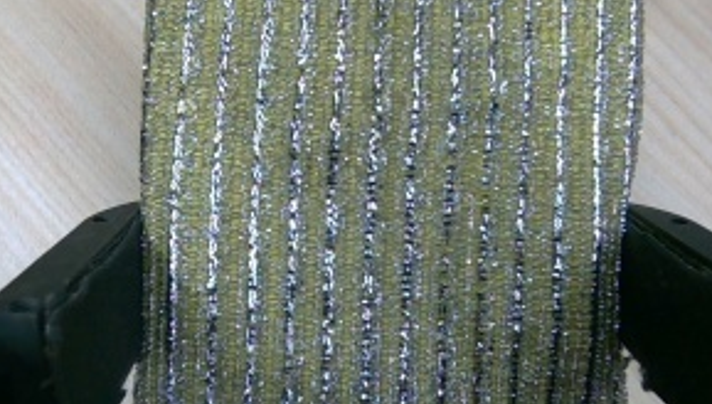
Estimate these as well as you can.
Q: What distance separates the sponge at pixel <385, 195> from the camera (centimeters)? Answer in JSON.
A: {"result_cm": 8.3}
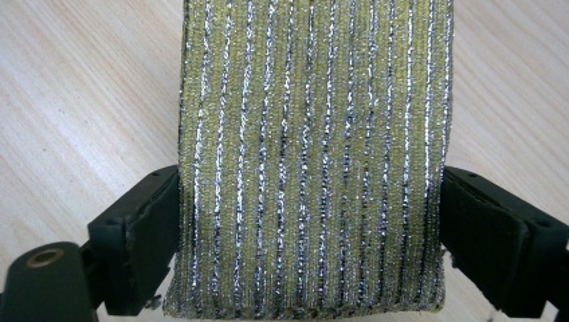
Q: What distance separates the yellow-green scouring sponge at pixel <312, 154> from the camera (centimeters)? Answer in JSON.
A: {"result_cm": 8.3}
